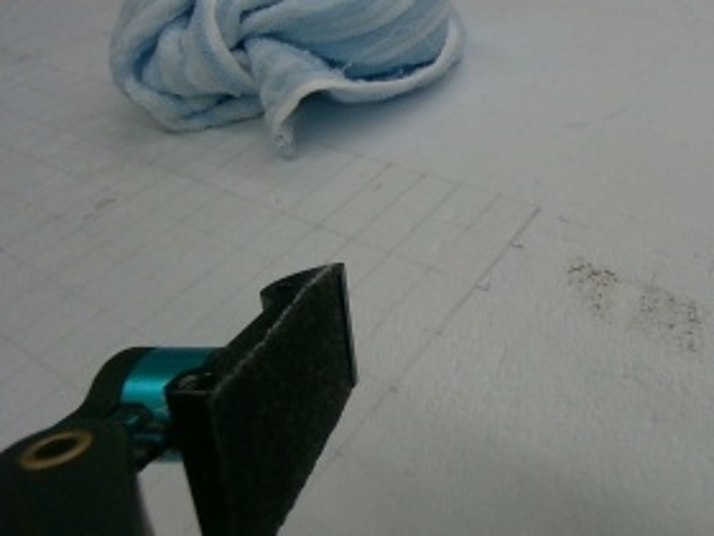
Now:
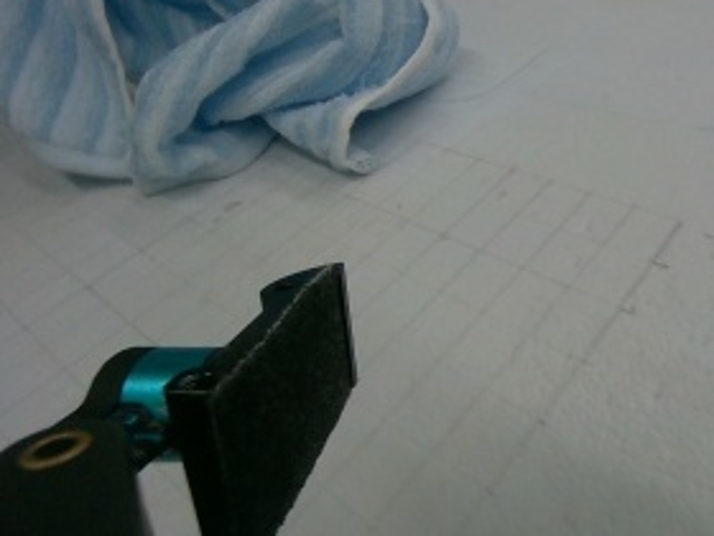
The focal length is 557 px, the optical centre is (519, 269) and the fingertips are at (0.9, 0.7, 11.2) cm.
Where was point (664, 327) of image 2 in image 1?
[514, 301]
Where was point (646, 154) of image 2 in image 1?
[516, 149]
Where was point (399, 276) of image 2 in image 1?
[270, 265]
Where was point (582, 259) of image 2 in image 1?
[446, 243]
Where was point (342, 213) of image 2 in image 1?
[219, 207]
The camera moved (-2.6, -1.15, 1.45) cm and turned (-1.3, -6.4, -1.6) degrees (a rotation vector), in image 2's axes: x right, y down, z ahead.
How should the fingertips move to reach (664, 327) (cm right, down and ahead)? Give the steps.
Same point in image 1: (514, 301)
Lens distortion: small
Without the rotation = (514, 301) rotated by (1.3, 6.4, 1.6) degrees = (576, 289)
Shift in x = 576 - 664 = -88 px
Pixels from centre = 576 - 519 = 57 px
Depth = (focal length × move right - pixels from centre × move ahead) / shift = (557 × (-2.6) - 57 × 1.45) / (-88) = (-1448.2 - 82.65) / (-88) = -1530.85 / (-88) = 17.4 cm
Right of the camera = (x - centre x) × depth / focal length = (664 - 519) × 17.4 / 557 = 4.5 cm
Down from the camera = (y - centre y) × depth / focal length = (327 - 269) × 17.4 / 557 = 1.8 cm
Offset = (right, down, depth) - fingertips = (4.5, 1.8, 17.4) - (0.9, 0.7, 11.2) = (3.6, 1.1, 6.2) cm
Between the fingers? no
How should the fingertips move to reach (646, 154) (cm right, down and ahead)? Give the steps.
Same point in image 1: (516, 149)
Lens distortion: small
Without the rotation = (516, 149) rotated by (1.3, 6.4, 1.6) degrees = (582, 136)
Shift in x = 582 - 646 = -64 px
Pixels from centre = 582 - 519 = 63 px
Depth = (focal length × move right - pixels from centre × move ahead) / shift = (557 × (-2.6) - 63 × 1.45) / (-64) = (-1448.2 - 91.35) / (-64) = -1539.55 / (-64) = 24.1 cm
Right of the camera = (x - centre x) × depth / focal length = (646 - 519) × 24.1 / 557 = 5.5 cm
Down from the camera = (y - centre y) × depth / focal length = (154 - 269) × 24.1 / 557 = -5.0 cm
Offset = (right, down, depth) - fingertips = (5.5, -5.0, 24.1) - (0.9, 0.7, 11.2) = (4.6, -5.7, 12.9) cm
Between the fingers? no
